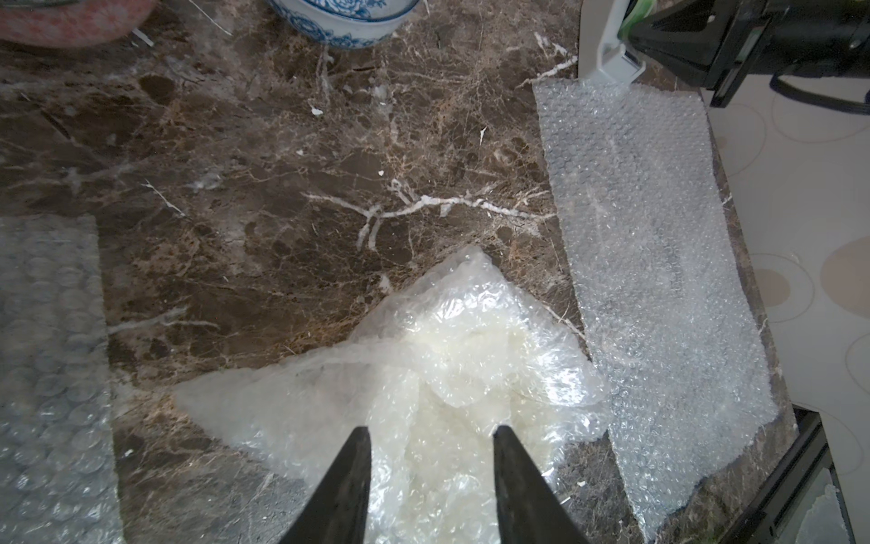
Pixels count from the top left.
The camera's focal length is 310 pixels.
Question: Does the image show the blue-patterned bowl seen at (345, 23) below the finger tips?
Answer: No.

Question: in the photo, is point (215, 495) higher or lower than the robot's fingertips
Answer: In the photo, point (215, 495) appears lower than the robot's fingertips.

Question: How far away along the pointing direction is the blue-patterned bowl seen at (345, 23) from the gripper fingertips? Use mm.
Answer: That'd be 147 millimeters.

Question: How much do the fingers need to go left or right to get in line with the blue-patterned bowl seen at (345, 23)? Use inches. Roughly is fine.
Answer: Probably 2 inches left.

